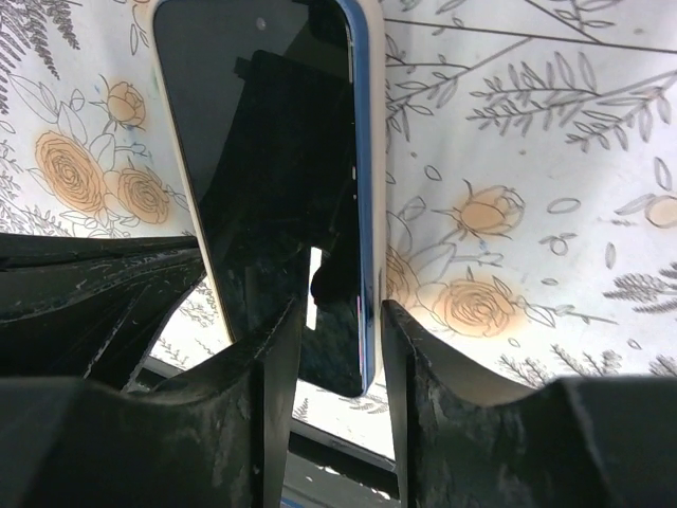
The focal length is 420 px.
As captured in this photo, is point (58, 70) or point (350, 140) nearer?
point (350, 140)

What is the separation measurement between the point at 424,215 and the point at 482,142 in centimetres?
3.0

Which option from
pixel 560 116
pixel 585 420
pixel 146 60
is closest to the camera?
pixel 585 420

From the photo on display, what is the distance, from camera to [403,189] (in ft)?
0.45

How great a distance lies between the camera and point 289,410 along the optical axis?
0.404 ft

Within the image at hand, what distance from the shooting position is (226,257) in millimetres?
163

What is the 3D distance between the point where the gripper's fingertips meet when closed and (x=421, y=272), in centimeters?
3.4

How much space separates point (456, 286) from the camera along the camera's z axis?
150 millimetres

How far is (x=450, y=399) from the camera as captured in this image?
6.1cm

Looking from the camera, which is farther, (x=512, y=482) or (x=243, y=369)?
(x=243, y=369)

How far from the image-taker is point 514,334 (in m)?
0.15

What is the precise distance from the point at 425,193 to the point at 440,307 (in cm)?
4.7

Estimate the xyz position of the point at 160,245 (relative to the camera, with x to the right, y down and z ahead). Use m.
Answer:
(-0.071, -0.005, 0.160)

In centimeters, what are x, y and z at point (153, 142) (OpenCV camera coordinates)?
(-7.5, -4.6, 16.4)

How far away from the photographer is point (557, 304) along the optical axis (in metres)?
0.14

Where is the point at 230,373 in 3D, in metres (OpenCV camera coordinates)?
(-0.023, 0.023, 0.083)

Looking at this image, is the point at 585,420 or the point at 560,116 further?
the point at 560,116

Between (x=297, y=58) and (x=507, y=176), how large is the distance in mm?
69

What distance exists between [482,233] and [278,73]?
8.0 centimetres

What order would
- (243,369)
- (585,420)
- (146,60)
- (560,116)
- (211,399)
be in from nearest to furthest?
(585,420) < (211,399) < (243,369) < (560,116) < (146,60)

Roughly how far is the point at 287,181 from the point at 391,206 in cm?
3.7

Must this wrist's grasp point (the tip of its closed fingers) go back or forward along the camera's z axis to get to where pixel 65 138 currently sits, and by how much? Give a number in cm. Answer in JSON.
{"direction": "forward", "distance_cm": 3.1}

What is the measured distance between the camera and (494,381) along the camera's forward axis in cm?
7.6

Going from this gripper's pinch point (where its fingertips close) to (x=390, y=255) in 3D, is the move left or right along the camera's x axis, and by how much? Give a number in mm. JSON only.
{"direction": "right", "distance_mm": 19}

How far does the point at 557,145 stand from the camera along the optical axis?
0.375ft

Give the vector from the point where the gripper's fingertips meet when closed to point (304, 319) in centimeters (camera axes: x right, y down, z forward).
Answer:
(-1.3, 0.4, 1.0)

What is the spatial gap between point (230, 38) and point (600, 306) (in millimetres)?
142
